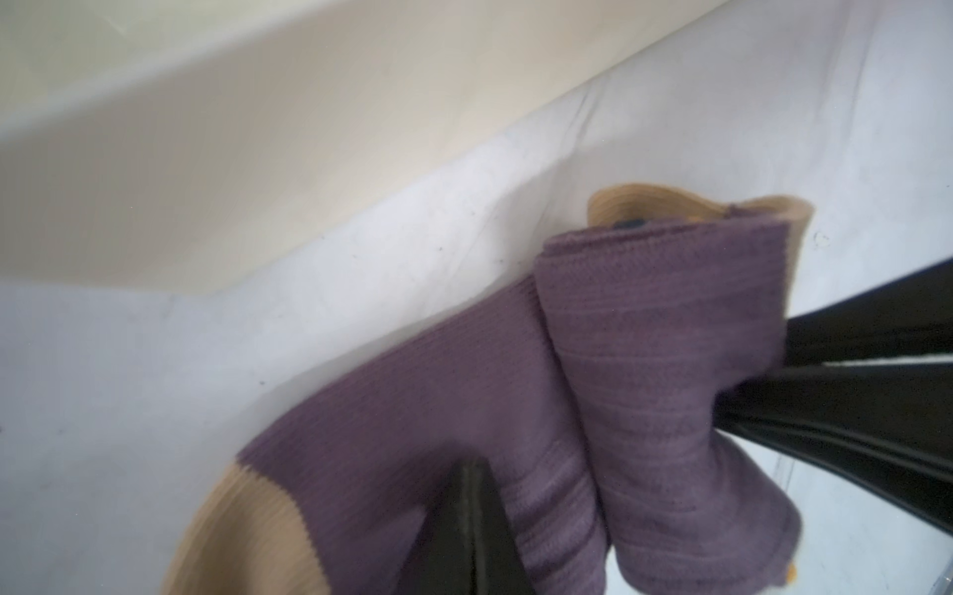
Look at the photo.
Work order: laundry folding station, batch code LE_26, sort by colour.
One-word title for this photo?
Socks

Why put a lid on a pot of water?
A lid traps heat so the water boils sooner.

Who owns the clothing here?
Can't tell from the photo.

Work out how far the socks near (645, 361) is from the camera's viewpoint. Round it. Use a full sentence.
Looking through the camera, the socks near (645, 361) are about 7cm away.

In order to align with the socks near (645, 361), should the arm translate left or right? Use a full sentence.
With the gripper as reference, the socks near (645, 361) sit to the right.

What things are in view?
Folded purple and tan socks, part of a cream container, black gripper fingers and a white surface.

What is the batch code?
LE_26

